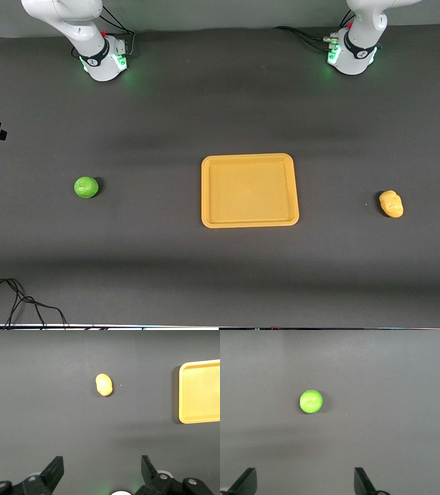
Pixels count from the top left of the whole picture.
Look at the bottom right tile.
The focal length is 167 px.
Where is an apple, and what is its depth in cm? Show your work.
Position in the image: (311, 401)
Opposite edges: (299, 401), (322, 401)
Size in pixels = 322 - 299 = 23 px
Physical size: about 7.6 cm
Distance = focal length * physical size / size in pixels = 167 * 7.6 / 23 = 55.2 cm
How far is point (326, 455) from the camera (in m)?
0.64
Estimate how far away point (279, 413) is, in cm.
60.4
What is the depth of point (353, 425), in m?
0.60
